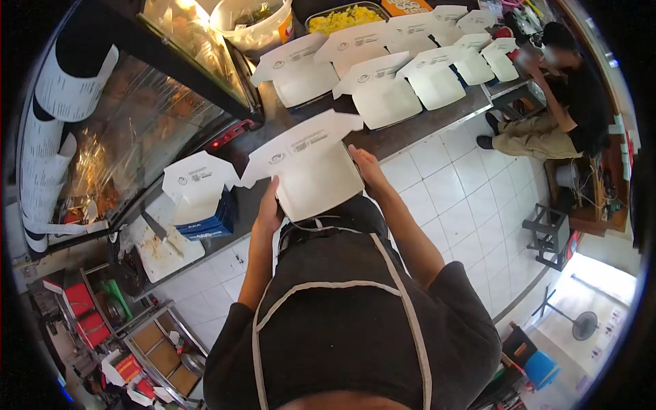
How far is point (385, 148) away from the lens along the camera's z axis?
61.8cm

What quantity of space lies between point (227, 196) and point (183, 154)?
19.6 cm

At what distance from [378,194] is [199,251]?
25.42 inches

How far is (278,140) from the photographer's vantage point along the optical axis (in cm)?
35.2

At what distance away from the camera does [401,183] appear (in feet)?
4.591

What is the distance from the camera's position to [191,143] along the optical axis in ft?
1.639

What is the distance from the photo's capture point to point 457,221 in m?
1.394

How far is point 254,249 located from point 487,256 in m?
1.912

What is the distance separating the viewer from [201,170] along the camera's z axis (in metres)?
0.530

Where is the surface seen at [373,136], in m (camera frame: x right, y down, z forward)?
(0.138, -0.196, 0.593)

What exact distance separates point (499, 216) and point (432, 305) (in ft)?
5.843

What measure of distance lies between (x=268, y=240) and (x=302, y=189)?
0.166m

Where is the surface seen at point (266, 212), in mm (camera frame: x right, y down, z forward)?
(-129, 21, 434)

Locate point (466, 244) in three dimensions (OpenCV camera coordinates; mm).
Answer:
(1143, 349, 1421)

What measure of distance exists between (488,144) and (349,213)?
60.53 inches

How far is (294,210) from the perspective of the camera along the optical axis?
21.34 inches

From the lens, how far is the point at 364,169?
437 millimetres

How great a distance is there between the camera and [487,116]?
131.5 centimetres
